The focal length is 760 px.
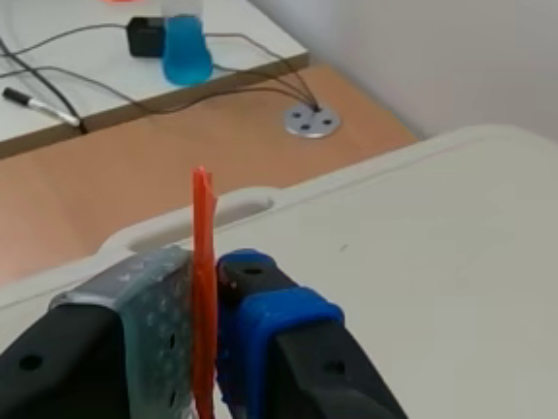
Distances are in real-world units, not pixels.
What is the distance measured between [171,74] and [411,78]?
12.93 inches

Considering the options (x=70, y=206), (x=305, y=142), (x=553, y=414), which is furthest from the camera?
(x=305, y=142)

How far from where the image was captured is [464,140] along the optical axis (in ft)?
1.877

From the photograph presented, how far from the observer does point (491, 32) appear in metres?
0.791

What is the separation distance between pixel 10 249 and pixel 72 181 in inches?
4.86

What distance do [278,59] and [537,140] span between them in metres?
0.574

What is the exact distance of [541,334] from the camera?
43.2 cm

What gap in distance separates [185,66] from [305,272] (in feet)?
2.068

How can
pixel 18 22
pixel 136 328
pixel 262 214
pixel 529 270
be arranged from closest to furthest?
pixel 136 328 < pixel 529 270 < pixel 262 214 < pixel 18 22

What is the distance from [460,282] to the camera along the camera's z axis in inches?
18.30

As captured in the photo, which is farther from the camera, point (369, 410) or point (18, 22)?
point (18, 22)

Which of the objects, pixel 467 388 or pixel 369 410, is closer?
pixel 369 410

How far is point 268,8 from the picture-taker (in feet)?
3.994

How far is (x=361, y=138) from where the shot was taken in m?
0.959

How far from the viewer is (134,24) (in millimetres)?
1089

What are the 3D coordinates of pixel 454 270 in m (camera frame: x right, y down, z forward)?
(0.109, 0.038, 0.472)

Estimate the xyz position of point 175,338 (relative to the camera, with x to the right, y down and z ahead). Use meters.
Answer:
(-0.016, 0.020, 0.117)

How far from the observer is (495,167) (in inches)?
21.58

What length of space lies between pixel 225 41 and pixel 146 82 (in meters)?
0.146

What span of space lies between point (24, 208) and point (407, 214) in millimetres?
518

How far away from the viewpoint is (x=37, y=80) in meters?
1.057

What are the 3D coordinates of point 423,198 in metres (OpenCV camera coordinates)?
(0.099, -0.007, 0.524)

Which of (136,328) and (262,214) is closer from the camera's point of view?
(136,328)
